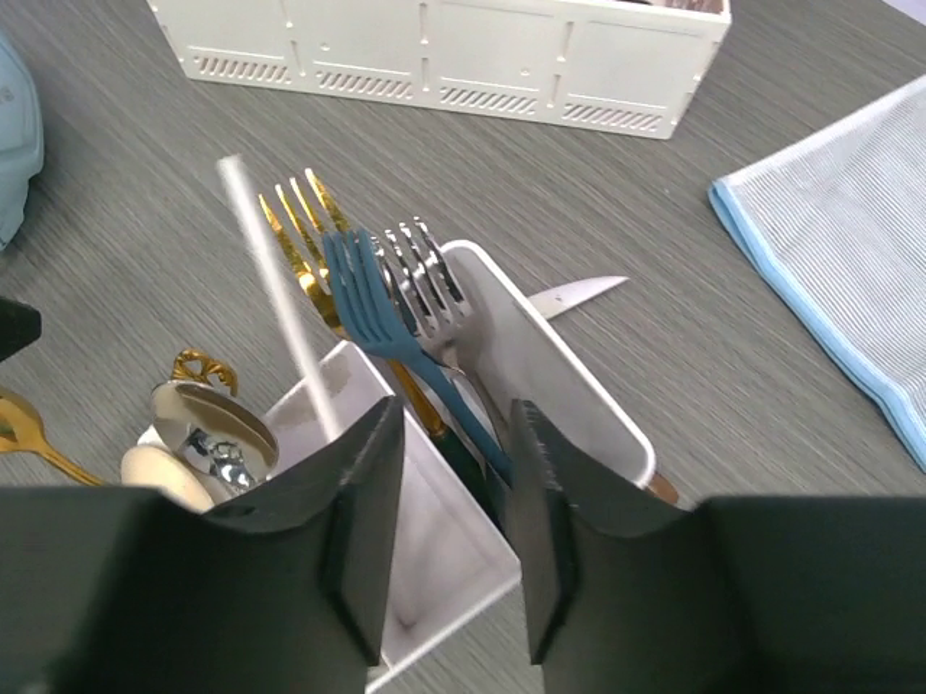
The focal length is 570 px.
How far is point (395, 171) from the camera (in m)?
0.354
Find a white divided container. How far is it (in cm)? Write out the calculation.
Pixel: (612, 65)
Opposite edges: (184, 69), (706, 69)
Size in the image = 706 − 184 = 522 px
True size ≈ 32.5 cm
Distance from the camera = focal length × true size / size in the image = 570 × 32.5 / 522 = 35.5 cm
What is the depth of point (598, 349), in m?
0.317
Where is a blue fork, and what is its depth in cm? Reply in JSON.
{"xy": [378, 331], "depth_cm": 17.9}
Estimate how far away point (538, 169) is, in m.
0.359
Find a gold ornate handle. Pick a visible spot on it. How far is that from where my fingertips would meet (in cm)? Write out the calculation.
Where the fingertips would meet: pixel (454, 415), depth ≈ 14.9 cm
Gold ornate handle: pixel (194, 365), depth ≈ 18.1 cm
Ahead = object depth − fingertip depth = 18.1 − 14.9 = 3.2 cm
Right of the fingertips ≈ -8.4 cm
Down from the fingertips ≈ -1.2 cm
Distance = √(ahead² + right² + down²) = √(3.2² + (-8.4)² + (-1.2)²) = 9.1 cm
